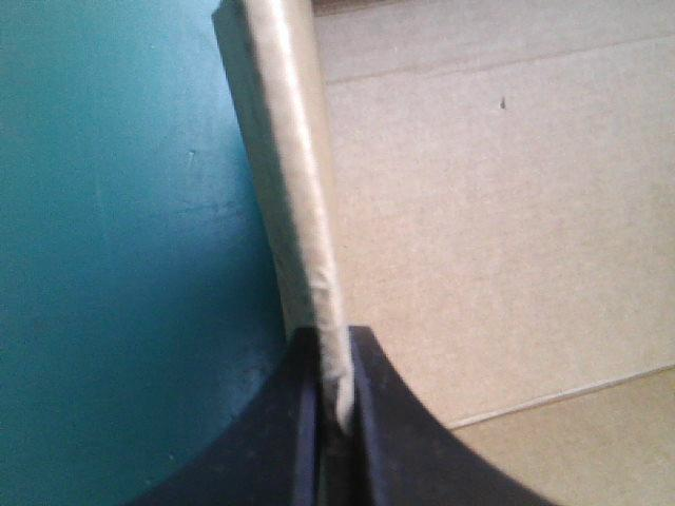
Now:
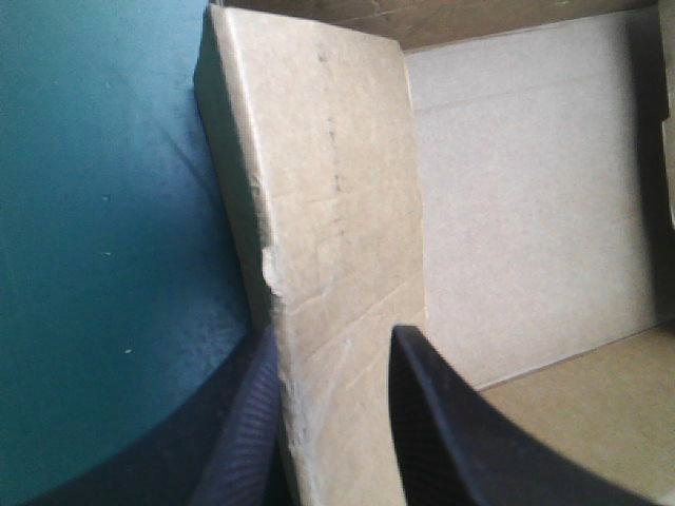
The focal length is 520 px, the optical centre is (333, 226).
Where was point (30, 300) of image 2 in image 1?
[109, 245]
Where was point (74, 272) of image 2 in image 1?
[150, 220]
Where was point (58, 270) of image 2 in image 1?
[136, 217]
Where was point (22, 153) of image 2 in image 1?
[109, 108]
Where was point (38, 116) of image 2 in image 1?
[125, 75]
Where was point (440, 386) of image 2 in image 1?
on the gripper
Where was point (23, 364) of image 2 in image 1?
[100, 306]
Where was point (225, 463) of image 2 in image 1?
on the gripper
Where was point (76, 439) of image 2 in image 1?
[145, 384]
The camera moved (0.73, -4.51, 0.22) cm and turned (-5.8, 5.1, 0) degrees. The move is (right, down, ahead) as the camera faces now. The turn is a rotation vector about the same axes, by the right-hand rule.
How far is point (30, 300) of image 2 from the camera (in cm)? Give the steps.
Match in image 1: (109, 245)
Lens distortion: small
Without the rotation = (109, 245) rotated by (5.8, -5.1, 0) degrees = (51, 192)
Parallax in y = 192 - 300 = -108 px
Pixels from centre = 192 - 226 = -34 px
Depth = (focal length * move down - pixels from centre * move ahead) / parallax = (520 * (-4.51) - (-34) * 0.22) / (-108) = (-2345.2 - (-7.48)) / (-108) = -2337.72 / (-108) = 21.6 cm
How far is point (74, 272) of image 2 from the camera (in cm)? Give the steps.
Match in image 1: (150, 220)
Lens distortion: small
Without the rotation = (150, 220) rotated by (5.8, -5.1, 0) degrees = (95, 166)
Parallax in y = 166 - 272 = -106 px
Pixels from centre = 166 - 226 = -60 px
Depth = (focal length * move down - pixels from centre * move ahead) / parallax = (520 * (-4.51) - (-60) * 0.22) / (-106) = (-2345.2 - (-13.2)) / (-106) = -2332 / (-106) = 22.0 cm
